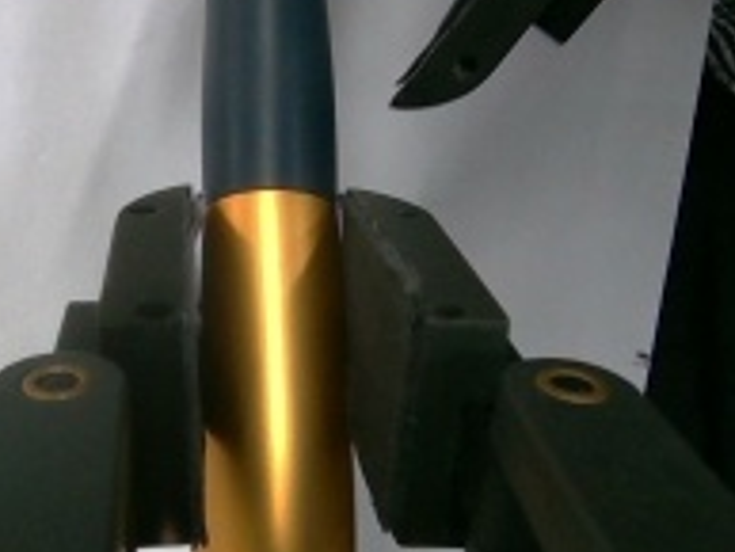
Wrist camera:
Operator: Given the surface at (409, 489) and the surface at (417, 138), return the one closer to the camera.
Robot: The surface at (409, 489)
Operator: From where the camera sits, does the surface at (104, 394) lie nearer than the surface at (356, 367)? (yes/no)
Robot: Yes
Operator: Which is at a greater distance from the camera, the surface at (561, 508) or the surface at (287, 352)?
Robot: The surface at (287, 352)
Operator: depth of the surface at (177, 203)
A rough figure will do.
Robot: ~4 in
